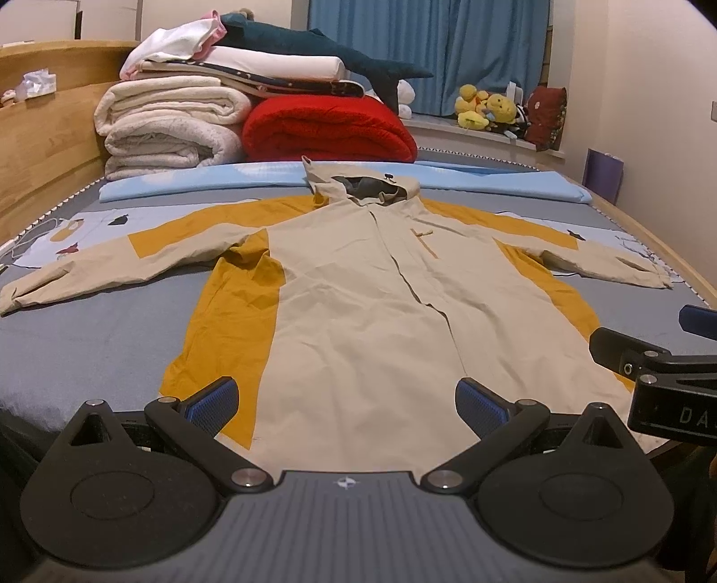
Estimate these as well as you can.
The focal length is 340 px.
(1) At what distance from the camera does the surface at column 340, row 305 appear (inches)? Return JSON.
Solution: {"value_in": 16.3}
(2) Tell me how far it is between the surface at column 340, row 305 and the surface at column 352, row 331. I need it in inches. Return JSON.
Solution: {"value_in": 1.9}
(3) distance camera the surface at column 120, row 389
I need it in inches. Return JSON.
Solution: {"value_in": 11.8}
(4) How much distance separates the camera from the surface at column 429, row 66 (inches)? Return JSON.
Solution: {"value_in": 68.6}
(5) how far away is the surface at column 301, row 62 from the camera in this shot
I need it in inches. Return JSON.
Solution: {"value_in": 35.6}
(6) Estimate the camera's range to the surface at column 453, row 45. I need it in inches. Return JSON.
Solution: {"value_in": 64.9}
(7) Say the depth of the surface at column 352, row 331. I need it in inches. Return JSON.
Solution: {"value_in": 14.9}
